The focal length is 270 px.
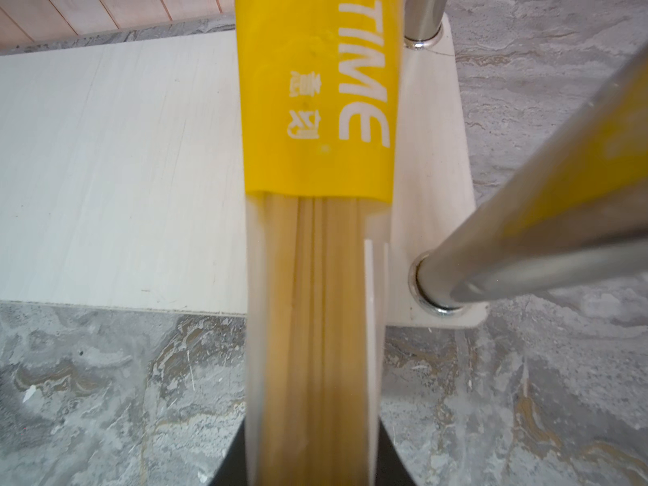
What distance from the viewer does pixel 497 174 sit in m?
0.225

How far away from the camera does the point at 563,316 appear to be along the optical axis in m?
0.194

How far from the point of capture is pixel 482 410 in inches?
7.16

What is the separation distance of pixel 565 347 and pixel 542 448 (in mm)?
60

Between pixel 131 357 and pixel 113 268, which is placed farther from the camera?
pixel 131 357

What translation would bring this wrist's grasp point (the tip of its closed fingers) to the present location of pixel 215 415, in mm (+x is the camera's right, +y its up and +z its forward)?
(-69, -66, 93)

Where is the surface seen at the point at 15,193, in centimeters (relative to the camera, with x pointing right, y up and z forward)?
(-22.1, 3.3, 17.5)

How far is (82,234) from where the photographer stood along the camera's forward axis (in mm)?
163

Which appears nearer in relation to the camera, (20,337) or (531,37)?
(20,337)

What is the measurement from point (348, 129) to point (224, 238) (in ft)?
0.352

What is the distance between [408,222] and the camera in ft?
0.491

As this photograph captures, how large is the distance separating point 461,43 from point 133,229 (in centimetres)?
31.8

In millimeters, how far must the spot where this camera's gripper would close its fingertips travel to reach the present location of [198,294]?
84

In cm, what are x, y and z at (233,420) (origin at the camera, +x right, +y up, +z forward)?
(-6.5, -11.6, 18.7)

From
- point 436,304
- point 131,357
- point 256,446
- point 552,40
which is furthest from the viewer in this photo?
point 552,40

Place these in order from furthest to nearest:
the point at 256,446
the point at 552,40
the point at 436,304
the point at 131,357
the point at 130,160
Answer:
the point at 552,40, the point at 131,357, the point at 130,160, the point at 436,304, the point at 256,446

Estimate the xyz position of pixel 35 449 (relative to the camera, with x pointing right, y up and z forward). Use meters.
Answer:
(-0.215, -0.145, 0.187)

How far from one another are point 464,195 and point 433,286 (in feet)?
0.183

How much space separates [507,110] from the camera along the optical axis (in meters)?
0.241

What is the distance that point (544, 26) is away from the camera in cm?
26.3

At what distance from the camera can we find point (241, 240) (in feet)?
0.505

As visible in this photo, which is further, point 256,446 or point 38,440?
point 38,440

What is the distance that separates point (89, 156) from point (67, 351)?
149 mm

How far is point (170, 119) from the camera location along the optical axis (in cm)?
18.3

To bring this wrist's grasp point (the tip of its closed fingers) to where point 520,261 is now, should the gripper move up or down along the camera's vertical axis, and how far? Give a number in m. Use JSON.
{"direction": "up", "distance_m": 0.045}

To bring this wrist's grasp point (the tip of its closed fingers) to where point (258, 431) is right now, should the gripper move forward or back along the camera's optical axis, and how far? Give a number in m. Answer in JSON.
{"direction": "back", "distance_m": 0.031}

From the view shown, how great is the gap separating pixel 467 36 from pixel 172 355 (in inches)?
14.66
